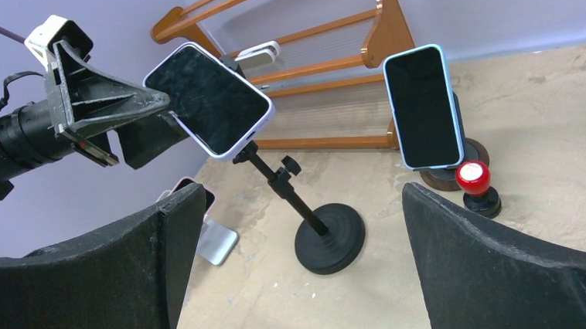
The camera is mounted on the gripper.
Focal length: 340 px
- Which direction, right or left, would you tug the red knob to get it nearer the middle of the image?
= left
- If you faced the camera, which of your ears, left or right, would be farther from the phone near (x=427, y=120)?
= right
